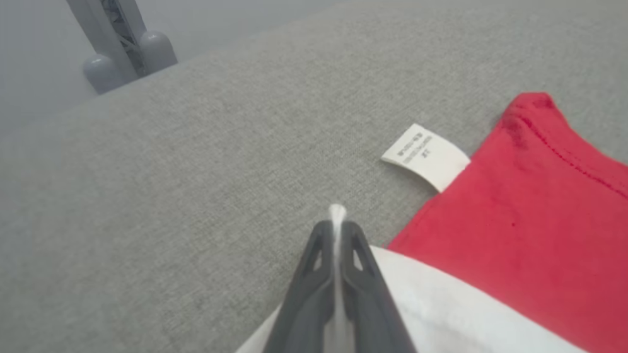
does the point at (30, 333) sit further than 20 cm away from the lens no
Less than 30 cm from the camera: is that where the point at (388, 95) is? yes
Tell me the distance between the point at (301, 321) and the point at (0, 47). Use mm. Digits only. 468
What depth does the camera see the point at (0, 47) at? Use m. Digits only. 0.352
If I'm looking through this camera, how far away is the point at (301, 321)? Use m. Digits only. 0.064
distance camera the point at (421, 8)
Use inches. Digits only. 9.4
